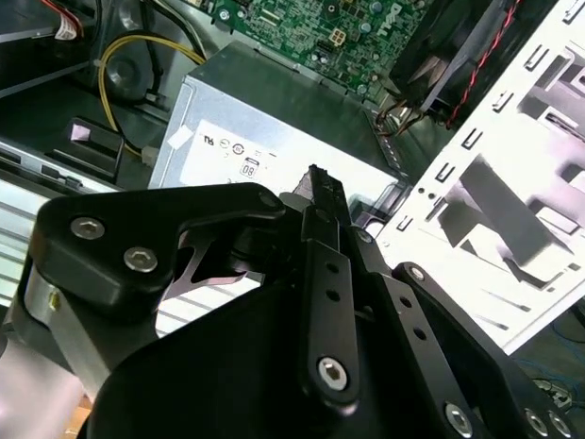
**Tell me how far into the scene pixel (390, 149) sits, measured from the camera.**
261 mm

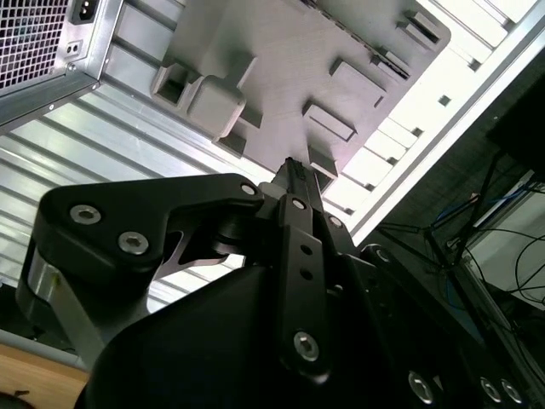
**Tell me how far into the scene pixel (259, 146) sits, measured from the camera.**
367 mm

